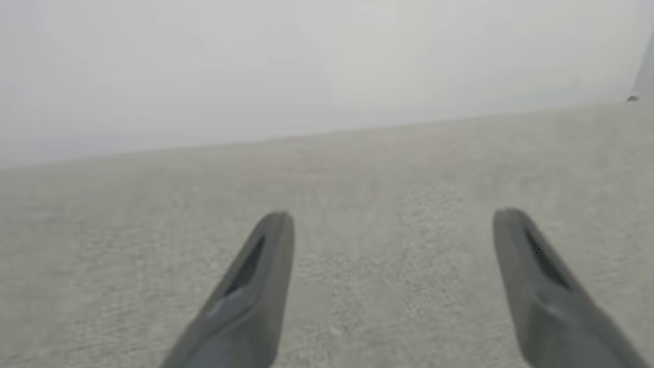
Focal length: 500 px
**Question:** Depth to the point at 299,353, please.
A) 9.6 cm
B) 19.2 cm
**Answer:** B

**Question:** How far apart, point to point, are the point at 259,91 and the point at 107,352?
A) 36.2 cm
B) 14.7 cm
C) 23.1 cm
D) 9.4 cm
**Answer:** A

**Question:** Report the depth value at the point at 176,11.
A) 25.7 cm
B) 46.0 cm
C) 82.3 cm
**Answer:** B

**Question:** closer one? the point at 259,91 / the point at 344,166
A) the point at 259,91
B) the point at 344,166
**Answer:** B

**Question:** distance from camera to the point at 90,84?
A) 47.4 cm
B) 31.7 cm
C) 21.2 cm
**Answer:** A

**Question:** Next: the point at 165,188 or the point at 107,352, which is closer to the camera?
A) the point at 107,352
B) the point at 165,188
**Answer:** A

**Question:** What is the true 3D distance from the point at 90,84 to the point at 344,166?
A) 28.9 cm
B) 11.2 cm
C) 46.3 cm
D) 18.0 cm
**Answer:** A

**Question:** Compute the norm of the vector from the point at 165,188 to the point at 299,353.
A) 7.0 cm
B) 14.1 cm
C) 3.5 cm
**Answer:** B

